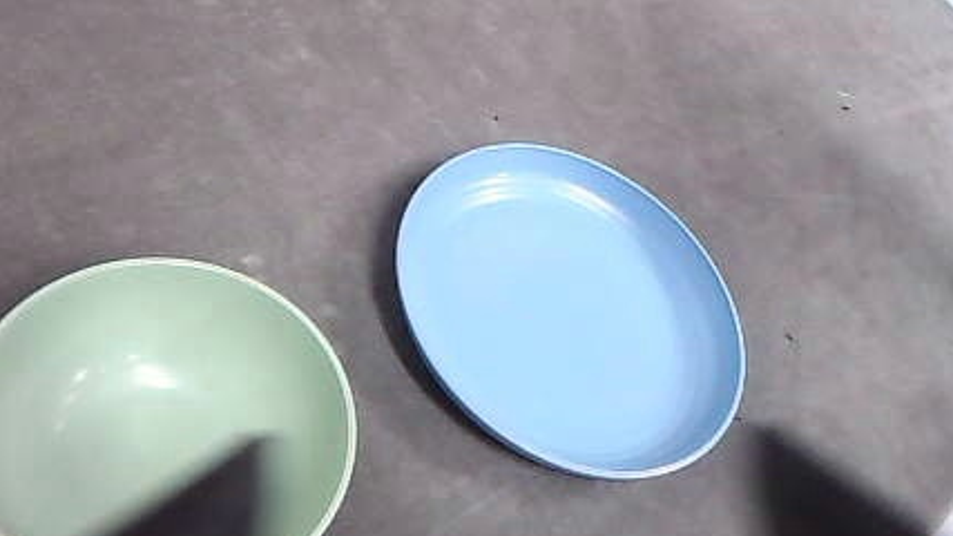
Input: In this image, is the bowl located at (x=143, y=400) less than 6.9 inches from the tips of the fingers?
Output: No
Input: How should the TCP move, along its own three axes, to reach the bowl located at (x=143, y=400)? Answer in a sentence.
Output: You'd move 6.0 inches left, 5.7 inches down and 10.1 inches forward.
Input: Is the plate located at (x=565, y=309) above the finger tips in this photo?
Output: Yes.
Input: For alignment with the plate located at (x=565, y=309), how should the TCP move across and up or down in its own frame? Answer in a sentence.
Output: Shift 1.0 inches right and 6.5 inches down.
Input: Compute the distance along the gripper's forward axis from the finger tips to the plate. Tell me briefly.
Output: Still 14.9 inches.
